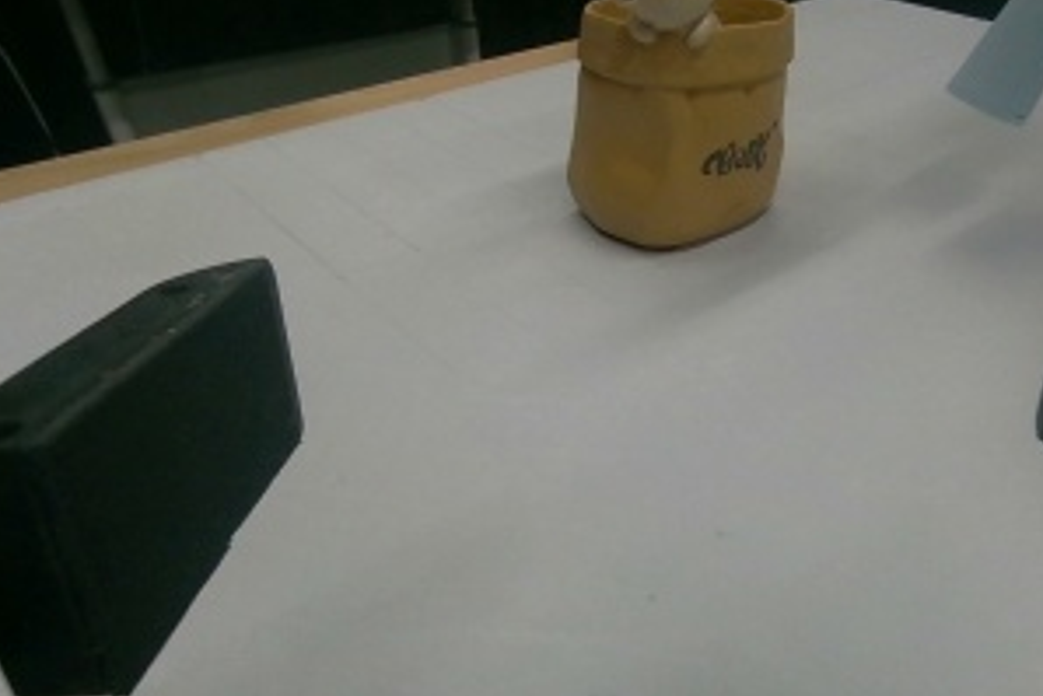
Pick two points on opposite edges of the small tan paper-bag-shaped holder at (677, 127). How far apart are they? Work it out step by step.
Actual size ≈ 7.4 cm
Opposite edges: (580, 109), (782, 126)
Size in pixels = √((782 − 580)² + (126 − 109)²) = 203 px
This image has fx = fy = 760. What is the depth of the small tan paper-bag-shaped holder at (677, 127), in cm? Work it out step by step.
Depth = focal length × actual size ÷ size in pixels = 760 × 7.4 ÷ 203 = 27.7 cm
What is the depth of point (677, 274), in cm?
26.9
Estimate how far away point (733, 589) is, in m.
0.163
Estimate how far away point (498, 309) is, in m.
0.251
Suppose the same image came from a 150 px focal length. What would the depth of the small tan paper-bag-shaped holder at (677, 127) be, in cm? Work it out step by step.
Depth = focal length × actual size ÷ size in pixels = 150 × 7.4 ÷ 203 = 5.5 cm
